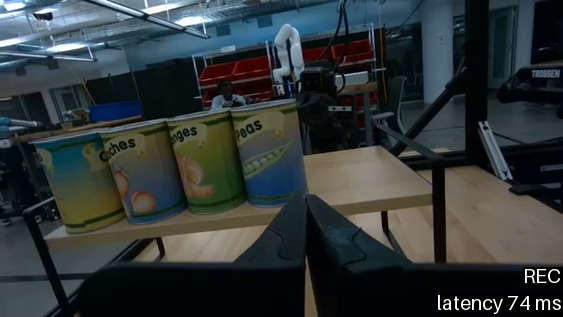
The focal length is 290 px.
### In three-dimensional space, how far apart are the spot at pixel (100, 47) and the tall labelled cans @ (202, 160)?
Somewhere around 5.09 meters.

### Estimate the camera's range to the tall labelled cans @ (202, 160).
Looks like 0.27 meters.

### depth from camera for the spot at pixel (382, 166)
Maybe 0.33 meters.

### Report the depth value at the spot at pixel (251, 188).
Approximately 0.29 meters.

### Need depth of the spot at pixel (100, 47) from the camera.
I'd say 4.25 meters.

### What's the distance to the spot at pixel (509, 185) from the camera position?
0.55 meters, roughly.

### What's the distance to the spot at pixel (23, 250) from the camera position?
The spot at pixel (23, 250) sits about 2.79 meters away.

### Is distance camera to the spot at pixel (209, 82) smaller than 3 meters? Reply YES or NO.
NO

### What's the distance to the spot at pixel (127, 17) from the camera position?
I'd say 4.20 meters.

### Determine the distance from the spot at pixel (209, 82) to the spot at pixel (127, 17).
The distance is about 1.48 meters.

